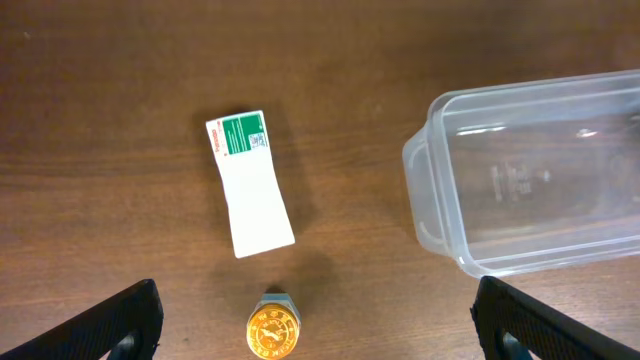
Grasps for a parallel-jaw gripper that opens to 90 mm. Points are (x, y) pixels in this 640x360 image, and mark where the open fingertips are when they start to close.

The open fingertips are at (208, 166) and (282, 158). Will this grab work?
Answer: Yes

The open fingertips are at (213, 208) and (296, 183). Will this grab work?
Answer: Yes

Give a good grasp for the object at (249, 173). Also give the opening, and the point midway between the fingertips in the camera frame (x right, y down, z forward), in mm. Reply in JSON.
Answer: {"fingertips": [[215, 193], [288, 175]], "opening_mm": 67, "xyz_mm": [-64, 3, 298]}

